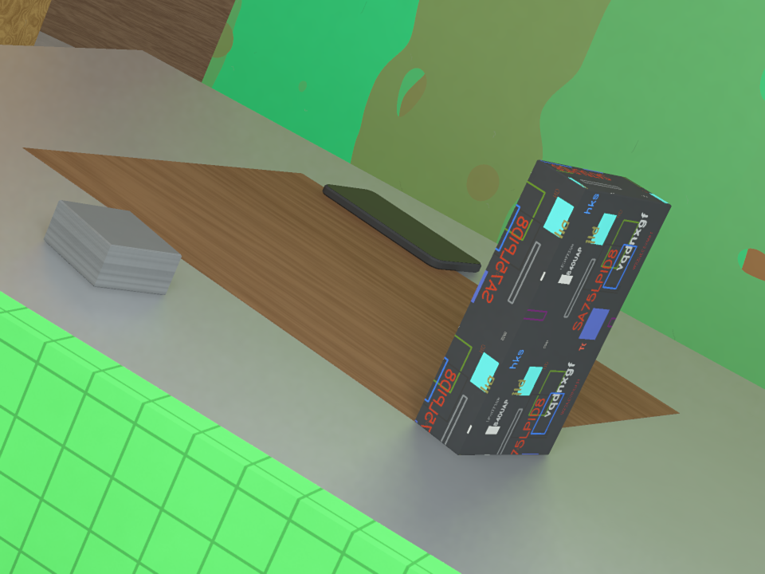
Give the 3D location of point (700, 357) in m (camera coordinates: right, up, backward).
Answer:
(0.282, -0.063, -1.659)

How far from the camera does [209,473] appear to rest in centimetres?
68.6

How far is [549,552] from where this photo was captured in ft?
3.531

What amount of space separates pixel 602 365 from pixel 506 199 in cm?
44.6

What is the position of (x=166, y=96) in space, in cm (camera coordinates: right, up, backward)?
(-20.0, 17.5, -172.2)

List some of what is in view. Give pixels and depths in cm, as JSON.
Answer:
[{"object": "box", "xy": [542, 311], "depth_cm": 114.4}]

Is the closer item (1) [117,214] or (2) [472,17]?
(1) [117,214]

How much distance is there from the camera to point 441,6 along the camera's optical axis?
1.921 m

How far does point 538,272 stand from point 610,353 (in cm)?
42.7

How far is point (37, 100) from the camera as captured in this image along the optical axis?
4.989 feet

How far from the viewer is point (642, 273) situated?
6.118 feet

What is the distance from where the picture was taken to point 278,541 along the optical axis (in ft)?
2.223

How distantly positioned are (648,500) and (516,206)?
23.2 centimetres

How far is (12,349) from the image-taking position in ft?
2.346

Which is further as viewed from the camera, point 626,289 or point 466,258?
point 466,258

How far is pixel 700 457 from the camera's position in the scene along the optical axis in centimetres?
137.8

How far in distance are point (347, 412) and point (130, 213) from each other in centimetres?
21.1
